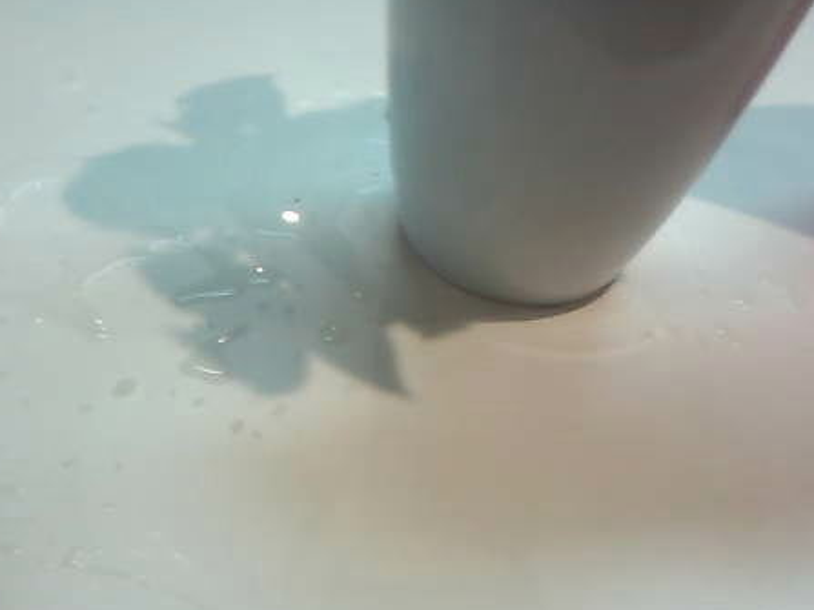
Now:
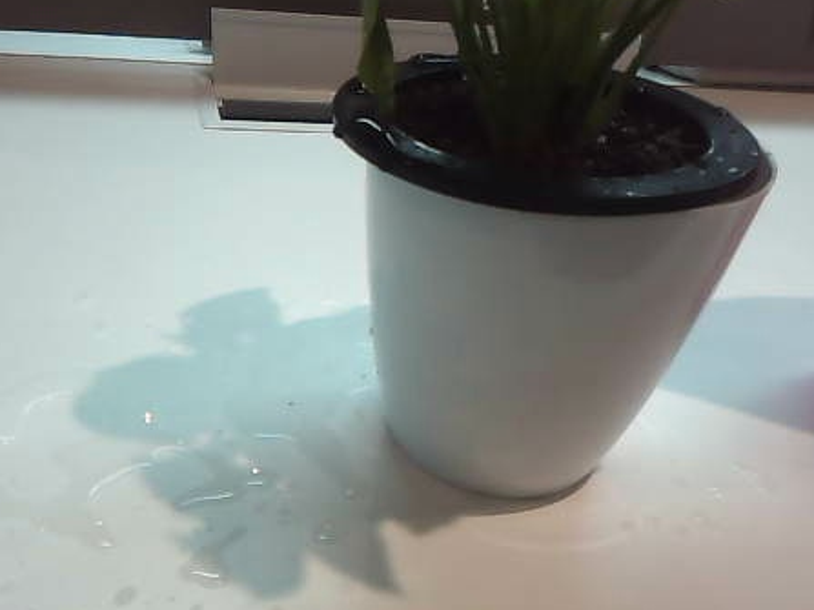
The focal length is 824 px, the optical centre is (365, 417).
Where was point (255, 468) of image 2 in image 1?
[259, 267]
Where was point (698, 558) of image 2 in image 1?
[716, 370]
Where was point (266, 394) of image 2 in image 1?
[270, 189]
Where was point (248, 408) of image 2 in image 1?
[251, 204]
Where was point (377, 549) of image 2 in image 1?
[386, 352]
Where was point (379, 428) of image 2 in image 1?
[391, 229]
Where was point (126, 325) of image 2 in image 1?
[118, 109]
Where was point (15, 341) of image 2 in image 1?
out of view
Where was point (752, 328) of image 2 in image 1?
[796, 137]
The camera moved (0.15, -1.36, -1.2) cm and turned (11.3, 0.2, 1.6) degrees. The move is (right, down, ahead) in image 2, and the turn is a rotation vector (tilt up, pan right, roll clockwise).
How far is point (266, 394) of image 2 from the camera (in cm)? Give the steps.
Same point in image 1: (270, 189)
Lens distortion: small
With the camera's turn undone = (270, 189) rotated by (-11.3, -0.2, -1.6) degrees = (266, 360)
Disparity in y = 360 − 394 = -34 px
Pixels from centre = 360 − 417 = -57 px
Depth = (focal length × move down − pixels from centre × move ahead) / disparity = (824 × (-1.36) − (-57) × (-1.2)) / (-34) = (-1120.64 − 68.4) / (-34) = -1189.04 / (-34) = 35.0 cm
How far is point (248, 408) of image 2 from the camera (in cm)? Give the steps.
Same point in image 1: (251, 204)
Lens distortion: small
With the camera's turn undone = (251, 204) rotated by (-11.3, -0.2, -1.6) degrees = (248, 374)
Disparity in y = 374 − 408 = -34 px
Pixels from centre = 374 − 417 = -43 px
Depth = (focal length × move down − pixels from centre × move ahead) / disparity = (824 × (-1.36) − (-43) × (-1.2)) / (-34) = (-1120.64 − 51.6) / (-34) = -1172.24 / (-34) = 34.5 cm
